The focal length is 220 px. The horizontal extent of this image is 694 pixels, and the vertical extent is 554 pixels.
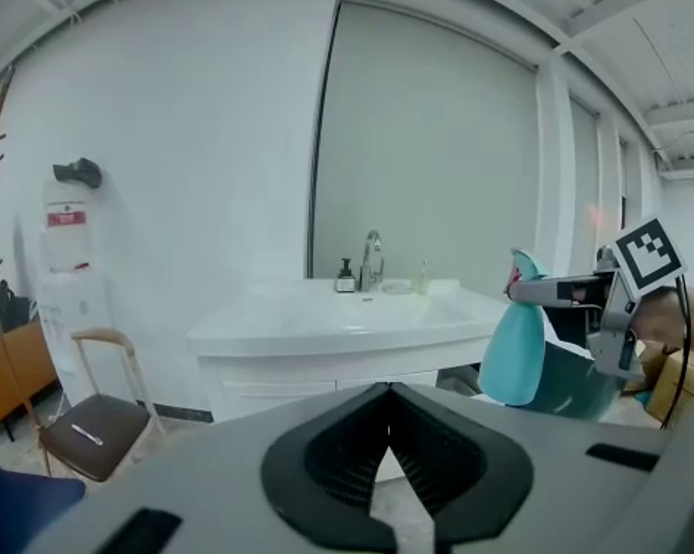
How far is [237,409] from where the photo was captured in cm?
53.2

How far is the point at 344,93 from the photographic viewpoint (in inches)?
37.80

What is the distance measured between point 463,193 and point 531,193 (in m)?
0.63

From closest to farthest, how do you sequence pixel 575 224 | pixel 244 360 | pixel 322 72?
pixel 244 360
pixel 322 72
pixel 575 224

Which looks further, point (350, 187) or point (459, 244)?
point (459, 244)

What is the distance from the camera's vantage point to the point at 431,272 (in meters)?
1.18

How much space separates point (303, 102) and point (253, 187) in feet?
1.41

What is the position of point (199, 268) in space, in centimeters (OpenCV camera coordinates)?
(-64.9, -3.4, 91.2)

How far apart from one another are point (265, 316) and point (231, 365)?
160mm

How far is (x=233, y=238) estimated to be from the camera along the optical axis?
2.970 feet

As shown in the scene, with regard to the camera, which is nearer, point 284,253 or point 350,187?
point 284,253

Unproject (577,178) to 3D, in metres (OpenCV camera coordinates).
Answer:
(1.961, -0.868, 1.195)

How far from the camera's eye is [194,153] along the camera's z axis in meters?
0.81

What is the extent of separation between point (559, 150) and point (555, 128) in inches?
7.52

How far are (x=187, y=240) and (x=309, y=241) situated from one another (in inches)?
21.51

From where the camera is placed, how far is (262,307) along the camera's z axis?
27.17 inches

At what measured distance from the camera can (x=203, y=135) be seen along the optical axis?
804mm

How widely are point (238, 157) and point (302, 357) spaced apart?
83.8 centimetres

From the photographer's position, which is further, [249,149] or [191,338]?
[249,149]

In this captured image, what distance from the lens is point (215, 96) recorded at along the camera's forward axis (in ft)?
2.52

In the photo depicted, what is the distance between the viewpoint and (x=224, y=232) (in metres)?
0.90

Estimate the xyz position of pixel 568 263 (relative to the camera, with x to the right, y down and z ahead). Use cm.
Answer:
(160.6, -8.7, 114.0)

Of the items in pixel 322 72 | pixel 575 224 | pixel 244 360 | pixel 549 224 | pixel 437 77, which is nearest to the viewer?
pixel 244 360
